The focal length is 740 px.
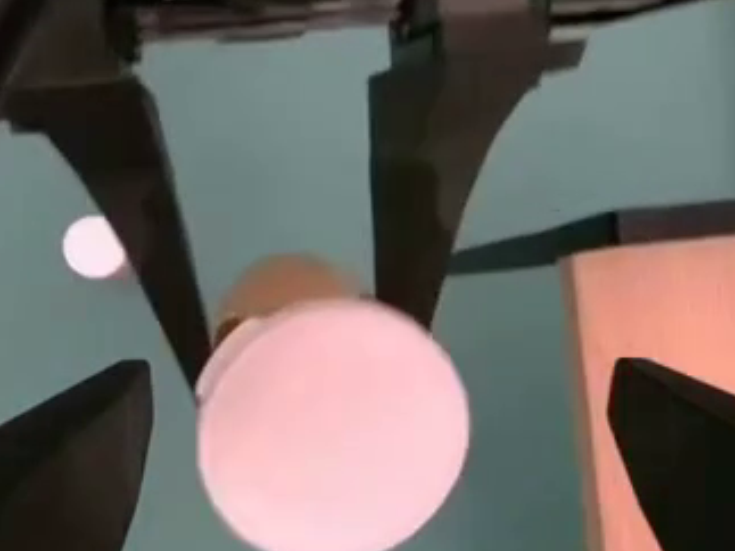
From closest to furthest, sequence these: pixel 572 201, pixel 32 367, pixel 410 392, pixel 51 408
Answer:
pixel 51 408 < pixel 410 392 < pixel 32 367 < pixel 572 201

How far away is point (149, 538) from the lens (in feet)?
1.18

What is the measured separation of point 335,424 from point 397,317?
2.0 cm

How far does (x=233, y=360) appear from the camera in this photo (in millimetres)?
114

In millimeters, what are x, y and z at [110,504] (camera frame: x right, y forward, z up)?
(-32, 89, -28)

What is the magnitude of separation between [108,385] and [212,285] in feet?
0.93

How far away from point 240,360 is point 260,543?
0.03 metres

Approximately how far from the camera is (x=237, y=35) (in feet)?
0.48

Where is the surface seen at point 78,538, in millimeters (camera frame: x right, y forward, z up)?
(-32, 79, -29)

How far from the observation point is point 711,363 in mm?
259

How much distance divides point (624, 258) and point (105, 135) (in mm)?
185

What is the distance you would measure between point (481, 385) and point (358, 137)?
0.15 meters

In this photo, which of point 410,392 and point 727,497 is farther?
point 410,392

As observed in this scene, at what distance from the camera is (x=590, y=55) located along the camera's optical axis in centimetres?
42.1

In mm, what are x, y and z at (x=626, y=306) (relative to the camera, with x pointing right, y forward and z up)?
(86, 254, -10)

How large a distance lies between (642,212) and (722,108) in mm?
259

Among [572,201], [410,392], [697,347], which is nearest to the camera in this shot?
[410,392]

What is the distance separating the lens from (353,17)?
149 mm

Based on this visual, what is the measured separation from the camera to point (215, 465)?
0.380 feet

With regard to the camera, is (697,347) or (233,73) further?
(233,73)

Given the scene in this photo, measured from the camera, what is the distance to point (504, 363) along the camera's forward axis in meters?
0.40

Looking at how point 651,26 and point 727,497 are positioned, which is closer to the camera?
point 727,497

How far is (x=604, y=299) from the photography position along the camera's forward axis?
0.25m
